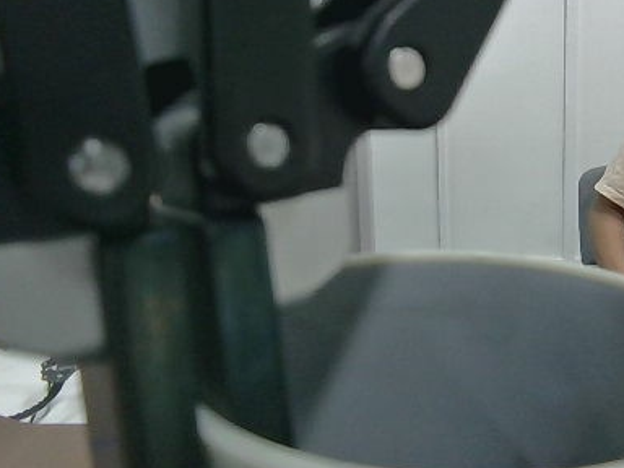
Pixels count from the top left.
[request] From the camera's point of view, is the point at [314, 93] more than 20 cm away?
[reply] No
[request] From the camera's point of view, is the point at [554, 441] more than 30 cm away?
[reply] No
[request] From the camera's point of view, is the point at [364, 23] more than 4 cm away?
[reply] Yes
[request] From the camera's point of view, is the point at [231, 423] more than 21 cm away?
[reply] No
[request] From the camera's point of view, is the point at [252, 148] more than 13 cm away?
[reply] No
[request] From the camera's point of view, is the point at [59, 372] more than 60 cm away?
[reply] Yes
